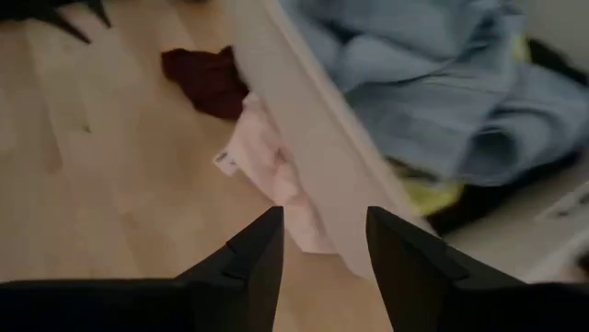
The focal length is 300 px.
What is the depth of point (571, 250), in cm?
15.0
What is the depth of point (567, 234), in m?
0.159
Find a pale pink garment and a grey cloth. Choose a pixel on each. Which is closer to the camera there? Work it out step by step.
Pale pink garment: at (259, 151), depth ≈ 34.2 cm
Grey cloth: at (467, 113), depth ≈ 21.4 cm
Comparison: 21.4 < 34.2
Closer: grey cloth
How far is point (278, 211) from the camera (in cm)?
10.0
